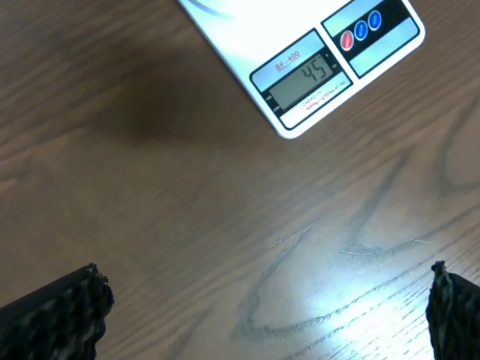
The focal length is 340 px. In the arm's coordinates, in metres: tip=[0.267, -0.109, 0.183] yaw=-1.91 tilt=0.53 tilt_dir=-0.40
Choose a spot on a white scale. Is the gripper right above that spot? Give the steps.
White scale: at (308, 38)
Where the gripper would land: (262, 229)
Gap right in the picture ~ 0.034 m
Gap up in the picture ~ 0.154 m
Picture right, in the arm's axes = (cos(yaw), sin(yaw)) = (cos(-1.91), sin(-1.91)) = (-0.333, -0.943)
Picture up, in the arm's axes = (-sin(yaw), cos(yaw)) = (0.943, -0.333)
Move = gap right * picture right + gap up * picture up = 0.034 * (-0.333, -0.943) + 0.154 * (0.943, -0.333) = (0.134, -0.083) m
Target = tip + move = (0.267, -0.109) + (0.134, -0.083) = (0.401, -0.192) m
Length of the move = sqrt(0.134**2 + (-0.083)**2) = 0.158 m
Lined up (within 0.02 m)? 0.158 >= 0.02, so no
